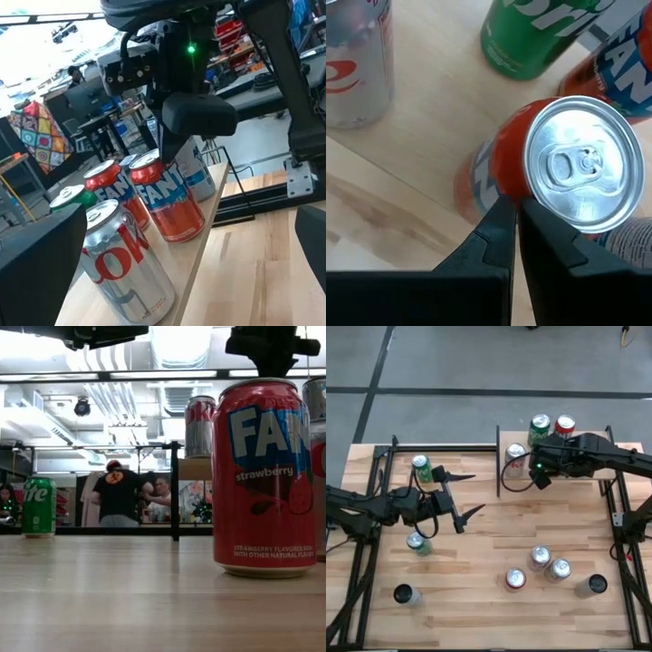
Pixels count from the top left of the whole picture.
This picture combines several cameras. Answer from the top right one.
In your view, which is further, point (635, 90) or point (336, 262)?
point (336, 262)

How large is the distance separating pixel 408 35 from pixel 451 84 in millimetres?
50

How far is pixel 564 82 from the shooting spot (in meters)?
0.25

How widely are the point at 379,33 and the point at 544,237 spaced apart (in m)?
0.11

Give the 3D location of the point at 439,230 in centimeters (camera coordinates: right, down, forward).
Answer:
(-5.9, 8.0, 35.4)

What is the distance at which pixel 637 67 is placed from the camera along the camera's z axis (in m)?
0.17

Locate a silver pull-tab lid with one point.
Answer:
[582, 172]

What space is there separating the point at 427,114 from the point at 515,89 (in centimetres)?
7.7

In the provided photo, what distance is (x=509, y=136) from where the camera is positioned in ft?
0.38

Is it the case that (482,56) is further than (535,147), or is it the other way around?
(482,56)

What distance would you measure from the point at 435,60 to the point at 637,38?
14.5cm

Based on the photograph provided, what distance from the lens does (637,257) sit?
16.1cm

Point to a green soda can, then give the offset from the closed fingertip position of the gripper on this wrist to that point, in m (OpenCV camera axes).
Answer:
(537, 36), offset (0.018, -0.097, 0.074)

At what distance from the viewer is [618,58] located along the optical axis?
0.18 meters

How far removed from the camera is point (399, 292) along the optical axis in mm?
34

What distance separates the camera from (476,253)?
2.53 inches

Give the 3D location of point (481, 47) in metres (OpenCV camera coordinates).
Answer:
(-0.006, -0.097, 0.246)

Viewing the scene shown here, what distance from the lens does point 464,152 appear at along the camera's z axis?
0.23 metres

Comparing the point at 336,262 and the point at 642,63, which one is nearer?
the point at 642,63
